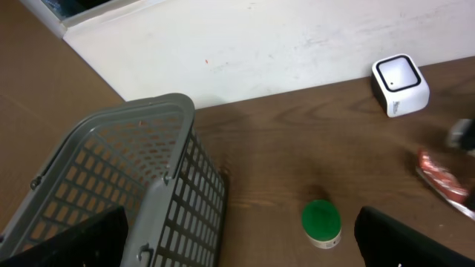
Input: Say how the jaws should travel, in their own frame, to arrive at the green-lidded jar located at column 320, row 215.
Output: right: 5.6 inches, down: 9.4 inches, forward: 9.5 inches
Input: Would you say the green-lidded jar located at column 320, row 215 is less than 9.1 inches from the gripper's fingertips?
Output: no
